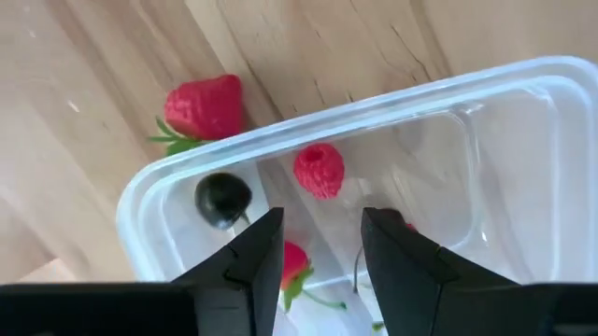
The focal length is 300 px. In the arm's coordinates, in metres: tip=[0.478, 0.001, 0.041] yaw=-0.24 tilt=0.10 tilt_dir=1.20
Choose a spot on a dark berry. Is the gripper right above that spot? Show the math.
Dark berry: pixel (222, 198)
Where the gripper would land: (324, 200)
Gap right in the image ≈ -0.044 m
Gap up in the image ≈ 0.003 m
Image right, in the arm's axes = (cos(yaw), sin(yaw)) = (cos(-0.24), sin(-0.24)) = (0.971, -0.238)
Image up, in the arm's axes = (-sin(yaw), cos(yaw)) = (0.238, 0.971)
Move = gap right × image right + gap up × image up = -0.044 × (0.971, -0.238) + 0.003 × (0.238, 0.971) = (-0.042, 0.013) m
Target = tip + move = (0.478, 0.001) + (-0.042, 0.013) = (0.436, 0.014) m
Distance to move = √((-0.042)² + 0.013²) = 0.044 m
Lined up (within 0.02 m)? 0.044 ≥ 0.02, so no
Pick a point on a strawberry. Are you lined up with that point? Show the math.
Strawberry: pixel (293, 264)
Where the gripper would land: (324, 200)
Gap right in the image ≈ -0.014 m
Gap up in the image ≈ -0.036 m
Image right, in the arm's axes = (cos(yaw), sin(yaw)) = (cos(-0.24), sin(-0.24)) = (0.971, -0.238)
Image up, in the arm's axes = (-sin(yaw), cos(yaw)) = (0.238, 0.971)
Move = gap right × image right + gap up × image up = -0.014 × (0.971, -0.238) + (-0.036) × (0.238, 0.971) = (-0.022, -0.032) m
Target = tip + move = (0.478, 0.001) + (-0.022, -0.032) = (0.456, -0.031) m
Distance to move = √((-0.022)² + (-0.032)²) = 0.039 m
Lined up (within 0.02 m)? 0.039 ≥ 0.02, so no
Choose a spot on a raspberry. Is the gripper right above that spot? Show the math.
Raspberry: pixel (319, 172)
Where the gripper would land: (324, 200)
Gap right in the image ≈ -0.002 m
Gap up in the image ≈ 0.014 m
Image right, in the arm's axes = (cos(yaw), sin(yaw)) = (cos(-0.24), sin(-0.24)) = (0.971, -0.238)
Image up, in the arm's axes = (-sin(yaw), cos(yaw)) = (0.238, 0.971)
Move = gap right × image right + gap up × image up = -0.002 × (0.971, -0.238) + 0.014 × (0.238, 0.971) = (0.001, 0.014) m
Target = tip + move = (0.478, 0.001) + (0.001, 0.014) = (0.479, 0.015) m
Distance to move = √(0.001² + 0.014²) = 0.014 m
Lined up (within 0.02 m)? 0.014 < 0.02, so yes
